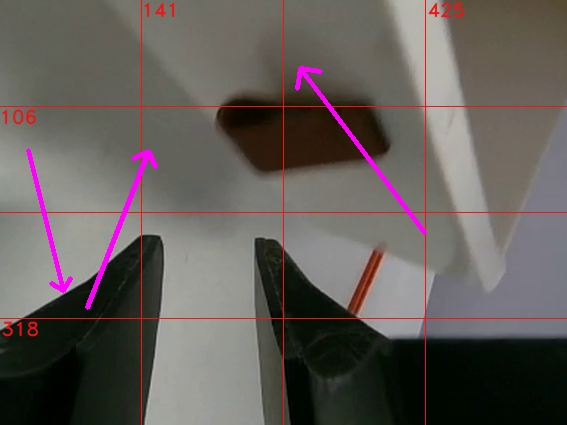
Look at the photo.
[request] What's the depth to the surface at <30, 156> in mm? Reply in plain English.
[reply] The depth of the surface at <30, 156> is 204 mm.
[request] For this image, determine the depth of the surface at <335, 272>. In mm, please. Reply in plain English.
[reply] The z-distance from the camera to the surface at <335, 272> is 489 mm.
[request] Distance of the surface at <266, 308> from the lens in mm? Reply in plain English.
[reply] The depth of the surface at <266, 308> is 102 mm.
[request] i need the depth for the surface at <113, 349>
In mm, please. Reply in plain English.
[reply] The camera is separated from the surface at <113, 349> by 85 mm.
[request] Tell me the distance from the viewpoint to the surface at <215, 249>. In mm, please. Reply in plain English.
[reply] The distance from the camera to the surface at <215, 249> comes out to 327 mm.
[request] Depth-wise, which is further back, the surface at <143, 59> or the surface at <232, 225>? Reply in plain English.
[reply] In this photo, of the surface at <143, 59> and the surface at <232, 225>, the more distant one is the surface at <232, 225>.
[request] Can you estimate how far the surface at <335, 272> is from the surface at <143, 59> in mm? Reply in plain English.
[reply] The vector from the surface at <143, 59> to the surface at <335, 272> has a length of 294 mm.
